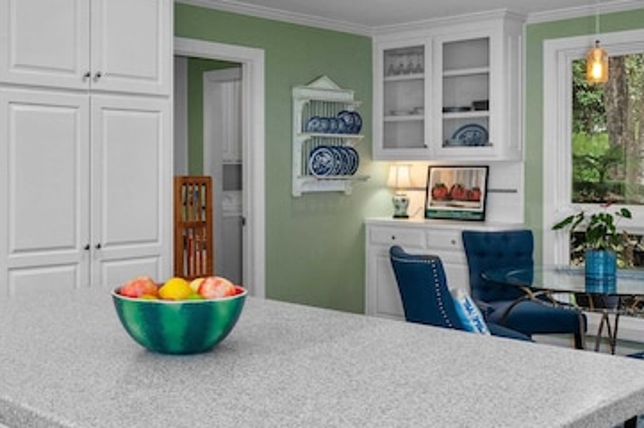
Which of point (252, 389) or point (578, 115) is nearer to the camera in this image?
point (252, 389)

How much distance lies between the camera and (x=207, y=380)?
164 centimetres

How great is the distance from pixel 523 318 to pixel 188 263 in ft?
6.66

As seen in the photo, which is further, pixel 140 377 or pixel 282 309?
pixel 282 309

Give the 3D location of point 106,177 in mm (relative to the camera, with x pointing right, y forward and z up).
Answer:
(-1063, 4054, 179)

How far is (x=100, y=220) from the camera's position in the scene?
4.04 meters

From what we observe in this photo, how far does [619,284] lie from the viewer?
167 inches

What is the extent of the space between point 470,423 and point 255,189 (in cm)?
463

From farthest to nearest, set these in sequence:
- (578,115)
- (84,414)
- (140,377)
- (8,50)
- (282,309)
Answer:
(578,115), (8,50), (282,309), (140,377), (84,414)

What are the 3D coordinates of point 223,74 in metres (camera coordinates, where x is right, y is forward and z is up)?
(-0.84, 7.12, 1.20)

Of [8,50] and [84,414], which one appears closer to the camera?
[84,414]

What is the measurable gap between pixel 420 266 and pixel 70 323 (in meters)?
2.05

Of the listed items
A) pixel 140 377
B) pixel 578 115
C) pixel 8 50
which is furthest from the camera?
pixel 578 115

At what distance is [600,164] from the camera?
6.23 metres

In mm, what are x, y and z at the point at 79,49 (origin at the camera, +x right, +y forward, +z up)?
(-1156, 3885, 787)

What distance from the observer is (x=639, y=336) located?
19.5 feet

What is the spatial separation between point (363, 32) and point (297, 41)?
0.79m

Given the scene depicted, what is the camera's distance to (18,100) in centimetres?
367

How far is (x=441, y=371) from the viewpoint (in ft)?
5.75

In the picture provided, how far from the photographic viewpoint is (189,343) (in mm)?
1822

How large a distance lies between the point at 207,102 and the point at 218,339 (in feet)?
18.5

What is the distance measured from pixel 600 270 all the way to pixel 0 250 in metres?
2.93

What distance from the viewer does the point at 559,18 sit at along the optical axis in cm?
621
